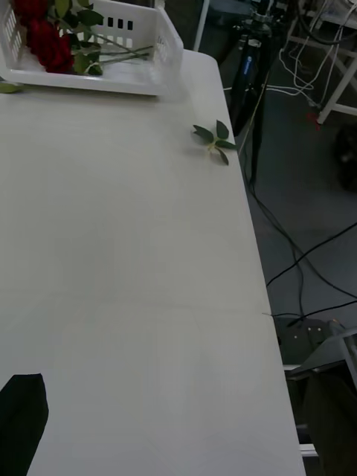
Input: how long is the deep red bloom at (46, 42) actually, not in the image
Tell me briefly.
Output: Roughly 0.128 m.
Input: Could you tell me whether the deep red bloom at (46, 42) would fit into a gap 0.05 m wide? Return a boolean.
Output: False
